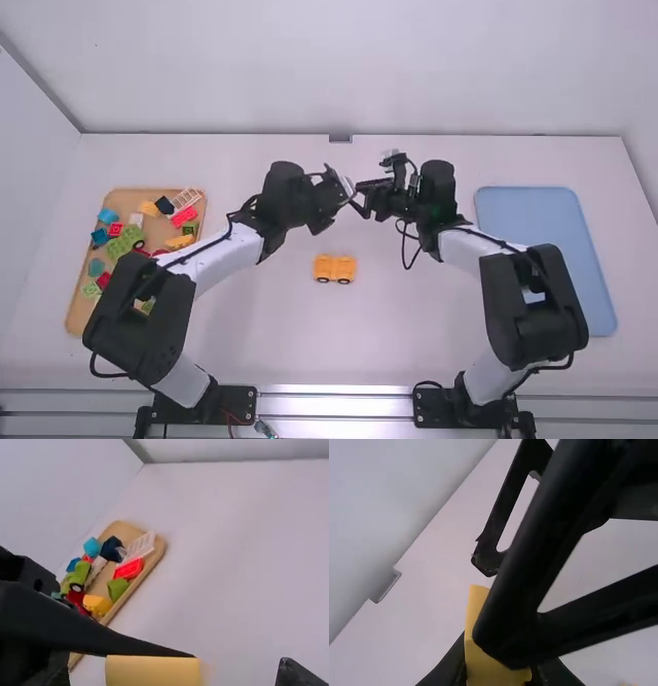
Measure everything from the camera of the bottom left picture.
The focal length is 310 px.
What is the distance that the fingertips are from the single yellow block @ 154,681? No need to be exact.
Roughly 1cm
